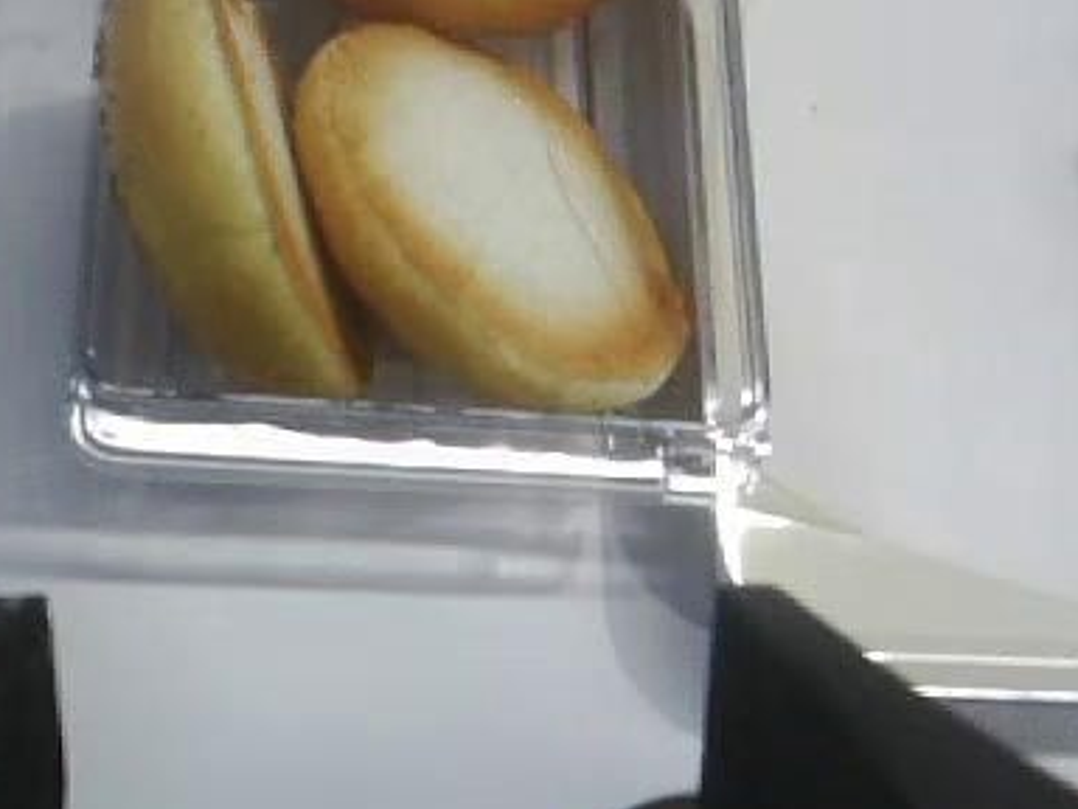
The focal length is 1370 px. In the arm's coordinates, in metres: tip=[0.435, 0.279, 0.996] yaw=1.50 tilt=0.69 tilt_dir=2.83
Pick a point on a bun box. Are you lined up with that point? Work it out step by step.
Bun box: at (422, 394)
Spot straight below the gripper: (214, 800)
Error right in the image ≈ 0.033 m
Error up in the image ≈ 0.073 m
Image right, in the arm's axes = (cos(yaw), sin(yaw)) = (cos(1.50), sin(1.50)) = (0.071, 0.997)
Image up, in the arm's axes = (-sin(yaw), cos(yaw)) = (-0.997, 0.071)
Move = error right × image right + error up × image up = 0.033 × (0.071, 0.997) + 0.073 × (-0.997, 0.071) = (-0.070, 0.038) m
Target = tip + move = (0.435, 0.279) + (-0.070, 0.038) = (0.365, 0.317) m
Distance to move = √((-0.070)² + 0.038²) = 0.080 m
Lined up (within 0.02 m)? 0.080 ≥ 0.02, so no
